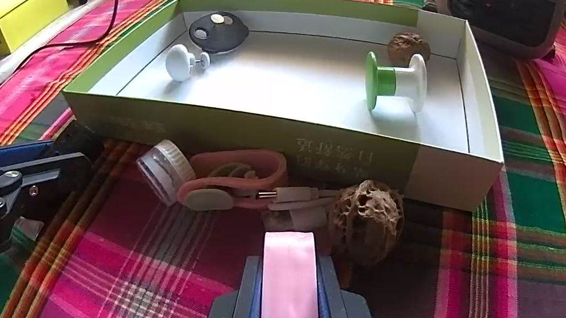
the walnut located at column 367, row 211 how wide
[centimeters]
2.6 centimeters
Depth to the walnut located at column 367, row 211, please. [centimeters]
11.4 centimeters
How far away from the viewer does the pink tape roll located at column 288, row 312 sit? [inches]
3.8 inches
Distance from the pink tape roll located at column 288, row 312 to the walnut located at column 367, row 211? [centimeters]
4.4 centimeters
